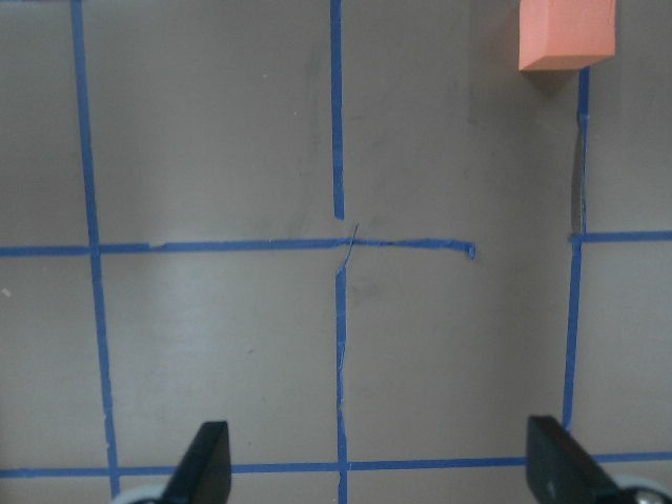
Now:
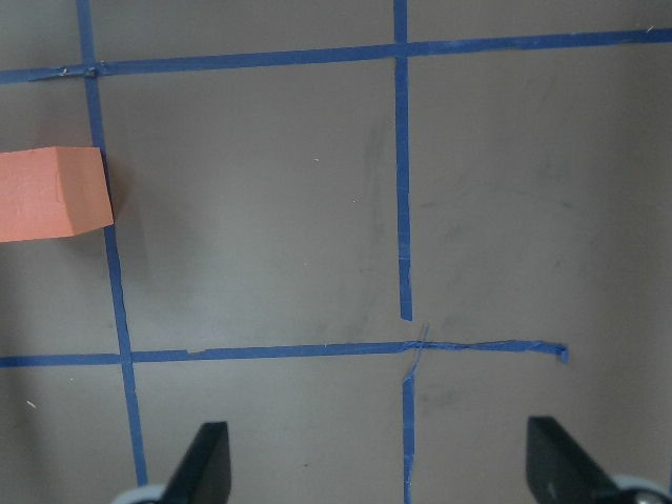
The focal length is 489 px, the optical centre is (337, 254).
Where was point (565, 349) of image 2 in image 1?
[472, 247]
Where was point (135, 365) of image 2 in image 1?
[102, 257]
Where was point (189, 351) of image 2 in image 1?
[151, 245]
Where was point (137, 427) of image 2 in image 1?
[101, 314]
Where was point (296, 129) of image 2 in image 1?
[247, 50]
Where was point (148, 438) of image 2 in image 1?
[111, 324]
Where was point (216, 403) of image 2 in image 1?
[172, 292]
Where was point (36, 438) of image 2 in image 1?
[9, 324]
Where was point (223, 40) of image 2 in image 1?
out of view
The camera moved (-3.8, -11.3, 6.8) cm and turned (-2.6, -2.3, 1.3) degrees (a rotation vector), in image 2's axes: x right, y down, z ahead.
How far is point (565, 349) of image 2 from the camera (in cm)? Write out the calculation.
Match in image 1: (472, 247)
Lens distortion: small
With the camera's turn undone = (472, 247) rotated by (2.6, 2.3, -1.3) degrees = (493, 221)
Shift in y = 221 - 349 = -128 px
Pixels from centre = 221 - 254 = -33 px
Depth = (focal length * move down - pixels from centre * move ahead) / shift = (489 * (-11.3) - (-33) * 6.8) / (-128) = (-5525.7 - (-224.4)) / (-128) = -5301.3 / (-128) = 41.4 cm
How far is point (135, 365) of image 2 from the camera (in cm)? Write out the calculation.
Match in image 1: (102, 257)
Lens distortion: small
With the camera's turn undone = (102, 257) rotated by (2.6, 2.3, -1.3) degrees = (125, 240)
Shift in y = 240 - 365 = -125 px
Pixels from centre = 240 - 254 = -14 px
Depth = (focal length * move down - pixels from centre * move ahead) / shift = (489 * (-11.3) - (-14) * 6.8) / (-125) = (-5525.7 - (-95.2)) / (-125) = -5430.5 / (-125) = 43.4 cm
